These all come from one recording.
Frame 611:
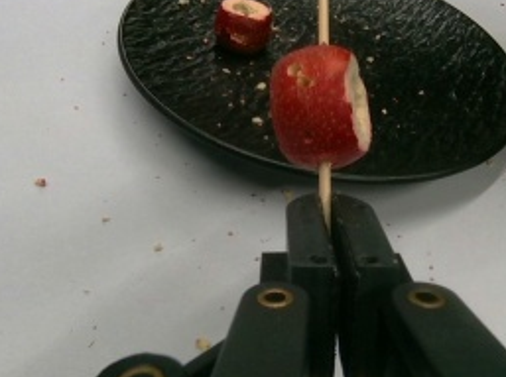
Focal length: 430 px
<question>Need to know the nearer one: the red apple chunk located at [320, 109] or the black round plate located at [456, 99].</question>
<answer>the red apple chunk</answer>
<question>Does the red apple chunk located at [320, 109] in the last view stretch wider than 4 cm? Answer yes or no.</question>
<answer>no</answer>
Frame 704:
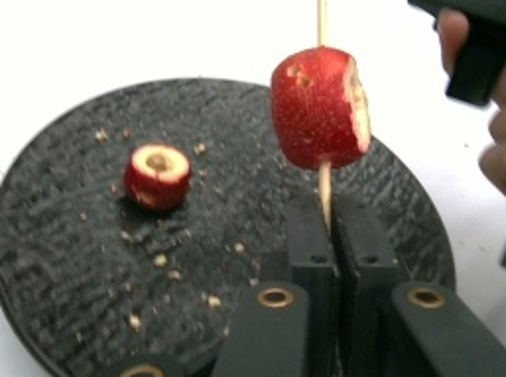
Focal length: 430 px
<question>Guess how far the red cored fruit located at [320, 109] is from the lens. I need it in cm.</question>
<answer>about 8.6 cm</answer>
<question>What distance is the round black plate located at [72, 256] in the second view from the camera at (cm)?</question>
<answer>about 17.0 cm</answer>
